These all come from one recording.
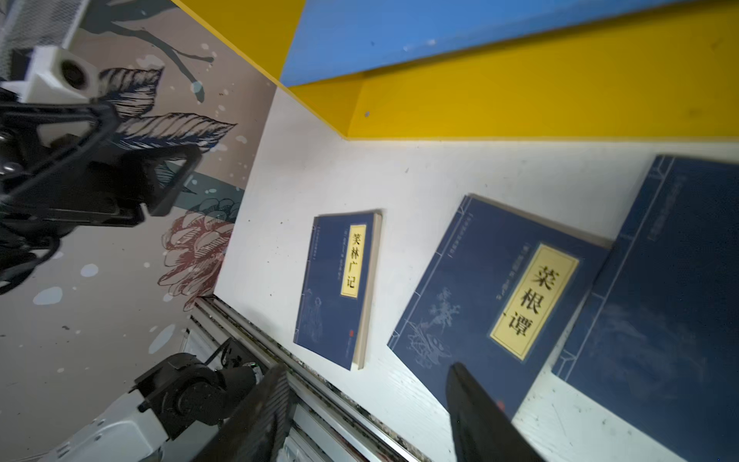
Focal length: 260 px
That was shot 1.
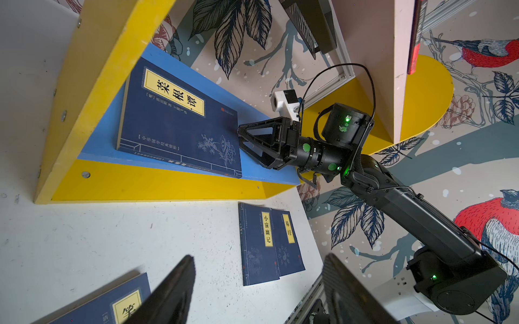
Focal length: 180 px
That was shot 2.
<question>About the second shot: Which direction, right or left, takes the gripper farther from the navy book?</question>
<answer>right</answer>
